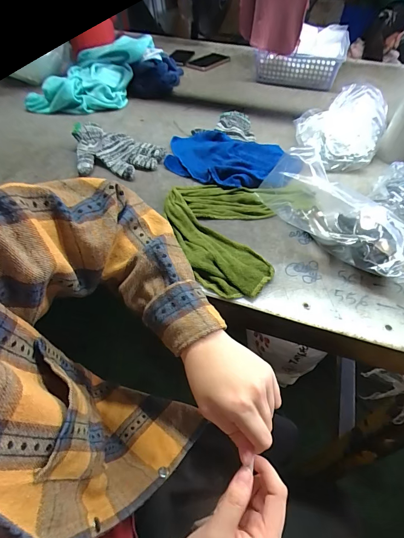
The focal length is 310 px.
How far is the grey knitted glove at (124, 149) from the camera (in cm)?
62.2
